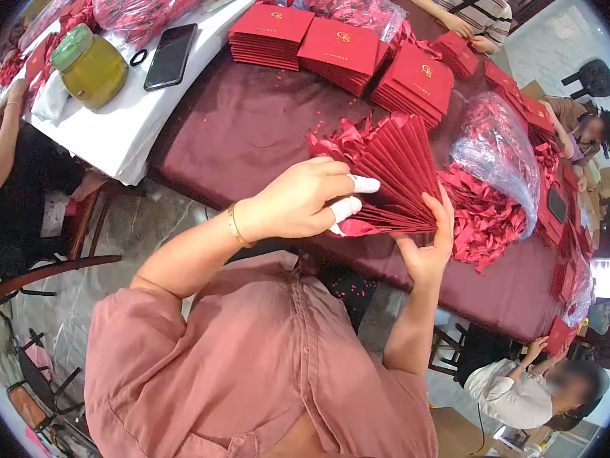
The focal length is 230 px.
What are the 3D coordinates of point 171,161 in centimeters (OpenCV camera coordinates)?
(-23.3, -11.8, 34.9)

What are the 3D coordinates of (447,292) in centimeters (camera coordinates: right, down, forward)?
(32.0, 14.3, 44.4)

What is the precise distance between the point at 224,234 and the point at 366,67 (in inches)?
14.33

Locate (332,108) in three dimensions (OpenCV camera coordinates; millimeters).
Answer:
(52, -228, 401)

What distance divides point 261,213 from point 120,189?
3.878 feet

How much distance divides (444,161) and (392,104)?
18.3 cm

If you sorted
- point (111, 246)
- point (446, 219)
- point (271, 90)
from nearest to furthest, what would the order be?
point (446, 219), point (271, 90), point (111, 246)

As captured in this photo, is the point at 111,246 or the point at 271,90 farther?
the point at 111,246

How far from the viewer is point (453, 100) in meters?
0.454

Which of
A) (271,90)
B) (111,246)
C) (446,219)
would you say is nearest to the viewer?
(446,219)

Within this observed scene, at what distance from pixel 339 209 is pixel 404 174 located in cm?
10.7

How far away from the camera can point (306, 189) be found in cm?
22.8

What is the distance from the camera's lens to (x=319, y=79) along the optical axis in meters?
0.407

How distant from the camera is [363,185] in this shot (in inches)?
9.74

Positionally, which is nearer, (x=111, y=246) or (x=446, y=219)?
(x=446, y=219)

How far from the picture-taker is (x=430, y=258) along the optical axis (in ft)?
0.916

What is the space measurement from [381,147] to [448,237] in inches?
5.79

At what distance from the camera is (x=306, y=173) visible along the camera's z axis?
231 millimetres

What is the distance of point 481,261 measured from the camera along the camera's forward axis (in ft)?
1.433

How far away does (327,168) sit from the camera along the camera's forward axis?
241mm

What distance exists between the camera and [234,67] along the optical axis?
1.232 ft

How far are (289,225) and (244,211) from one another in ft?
0.170

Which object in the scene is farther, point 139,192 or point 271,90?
point 139,192
